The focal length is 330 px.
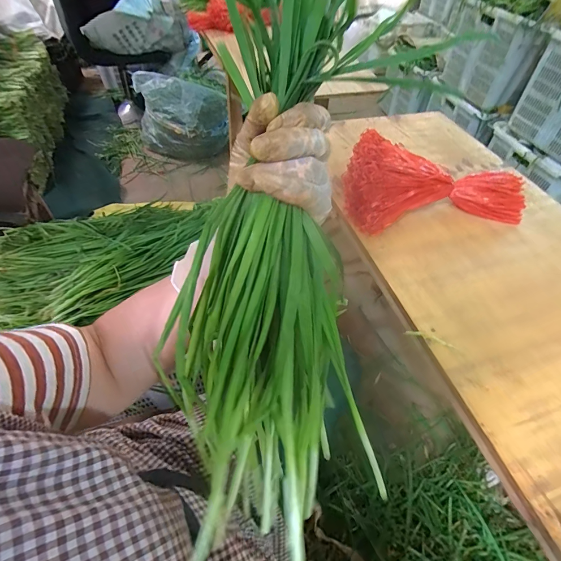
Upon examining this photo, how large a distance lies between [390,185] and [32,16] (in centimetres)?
246.8

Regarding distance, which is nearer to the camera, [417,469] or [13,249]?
[13,249]

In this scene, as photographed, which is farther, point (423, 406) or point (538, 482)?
point (423, 406)

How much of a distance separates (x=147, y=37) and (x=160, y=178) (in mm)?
682

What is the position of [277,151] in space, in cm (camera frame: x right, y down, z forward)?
(-0.2, -8.4, 21.8)

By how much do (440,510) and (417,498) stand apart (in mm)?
59

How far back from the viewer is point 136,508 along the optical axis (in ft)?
0.720

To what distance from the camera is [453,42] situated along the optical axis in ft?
5.697

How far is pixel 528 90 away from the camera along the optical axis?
4.501 feet

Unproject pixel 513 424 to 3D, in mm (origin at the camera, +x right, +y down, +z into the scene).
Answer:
(272, 168, 390)

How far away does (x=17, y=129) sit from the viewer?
1.372 metres

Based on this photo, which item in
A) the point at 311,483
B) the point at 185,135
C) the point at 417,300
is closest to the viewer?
the point at 311,483

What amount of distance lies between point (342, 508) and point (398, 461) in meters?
0.207

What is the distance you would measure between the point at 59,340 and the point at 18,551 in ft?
0.478

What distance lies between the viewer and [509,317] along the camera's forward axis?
1.608 feet

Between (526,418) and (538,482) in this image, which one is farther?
(526,418)

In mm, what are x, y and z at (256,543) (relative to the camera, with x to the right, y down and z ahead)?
(-32, 355, 450)

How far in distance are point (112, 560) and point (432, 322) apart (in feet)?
1.440

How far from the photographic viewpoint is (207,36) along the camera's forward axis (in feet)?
6.158

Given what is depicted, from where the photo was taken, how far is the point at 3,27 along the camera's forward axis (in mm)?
1933

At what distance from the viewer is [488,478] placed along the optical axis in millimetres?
890

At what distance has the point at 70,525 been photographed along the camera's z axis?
0.613 ft

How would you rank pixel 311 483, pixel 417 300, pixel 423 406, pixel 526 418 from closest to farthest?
1. pixel 311 483
2. pixel 526 418
3. pixel 417 300
4. pixel 423 406
